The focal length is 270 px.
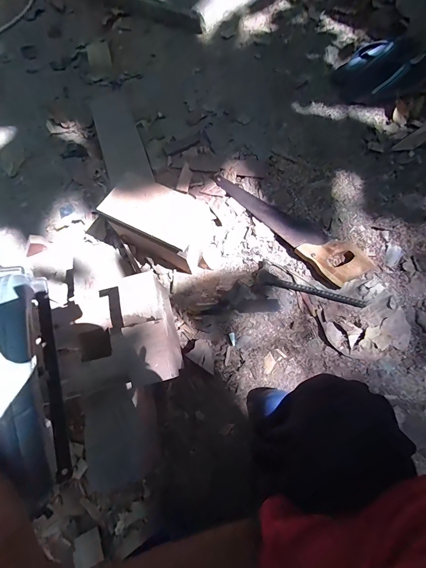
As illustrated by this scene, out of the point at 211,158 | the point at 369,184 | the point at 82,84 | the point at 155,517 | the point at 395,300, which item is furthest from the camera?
the point at 82,84

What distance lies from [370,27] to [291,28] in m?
0.288

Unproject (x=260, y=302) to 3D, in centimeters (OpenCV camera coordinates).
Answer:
(12.6, 5.0, 70.6)

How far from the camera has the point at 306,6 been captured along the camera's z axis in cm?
100.6

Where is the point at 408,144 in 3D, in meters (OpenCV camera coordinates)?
(0.590, -0.421, 0.804)

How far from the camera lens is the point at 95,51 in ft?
3.290

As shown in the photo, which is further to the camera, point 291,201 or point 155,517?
point 291,201

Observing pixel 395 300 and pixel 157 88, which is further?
pixel 157 88

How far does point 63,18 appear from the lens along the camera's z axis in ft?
3.543

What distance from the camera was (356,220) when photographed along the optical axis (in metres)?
0.740

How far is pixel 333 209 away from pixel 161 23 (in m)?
0.994

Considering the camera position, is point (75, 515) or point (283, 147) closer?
point (75, 515)

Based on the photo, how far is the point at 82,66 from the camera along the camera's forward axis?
3.269ft

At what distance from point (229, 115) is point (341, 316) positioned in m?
0.731

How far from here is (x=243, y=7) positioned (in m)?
1.034

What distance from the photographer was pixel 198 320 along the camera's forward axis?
69.6cm

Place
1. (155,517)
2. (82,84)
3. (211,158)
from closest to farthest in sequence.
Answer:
1. (155,517)
2. (211,158)
3. (82,84)

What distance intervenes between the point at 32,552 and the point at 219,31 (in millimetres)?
1401

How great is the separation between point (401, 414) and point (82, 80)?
56.22 inches

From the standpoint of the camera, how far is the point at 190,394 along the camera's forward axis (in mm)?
640

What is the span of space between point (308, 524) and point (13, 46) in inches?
64.16

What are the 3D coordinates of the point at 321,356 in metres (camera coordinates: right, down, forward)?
(0.263, 0.176, 0.645)

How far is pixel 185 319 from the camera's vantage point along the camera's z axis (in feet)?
2.294
